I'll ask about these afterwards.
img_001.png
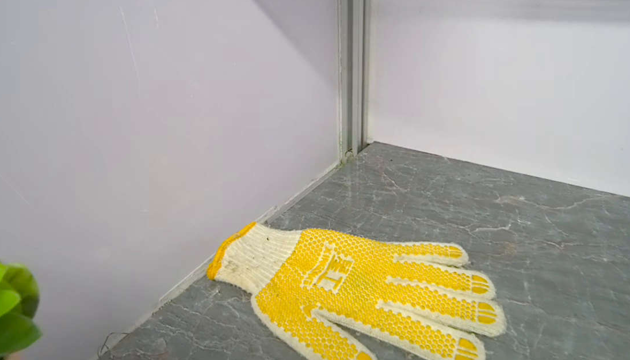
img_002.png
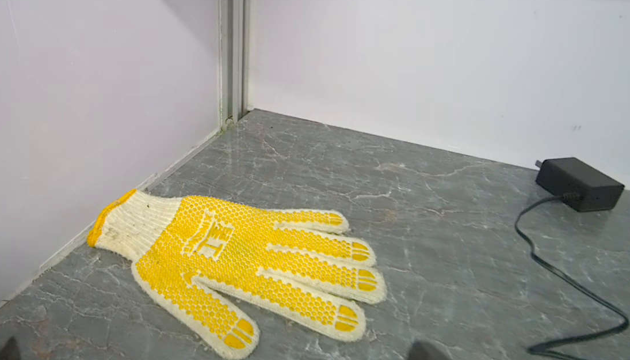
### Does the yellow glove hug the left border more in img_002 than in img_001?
Yes.

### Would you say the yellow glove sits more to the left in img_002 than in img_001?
Yes.

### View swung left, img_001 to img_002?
No.

